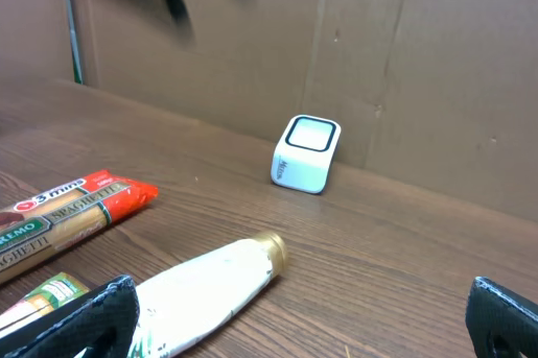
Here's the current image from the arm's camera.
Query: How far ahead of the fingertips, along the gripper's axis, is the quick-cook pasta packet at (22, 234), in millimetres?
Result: 191
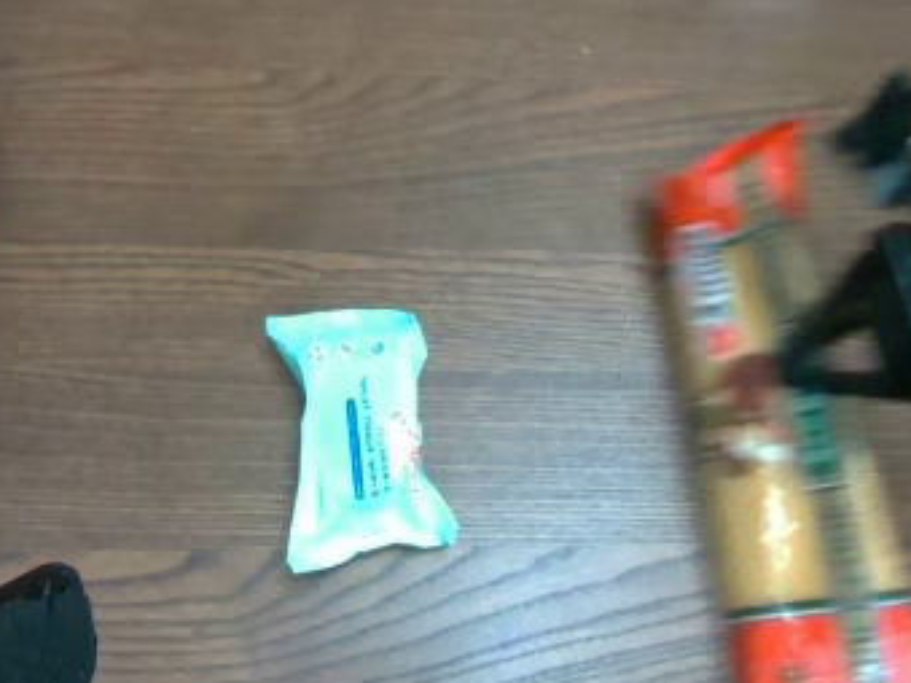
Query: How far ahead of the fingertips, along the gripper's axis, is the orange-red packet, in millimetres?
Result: 201
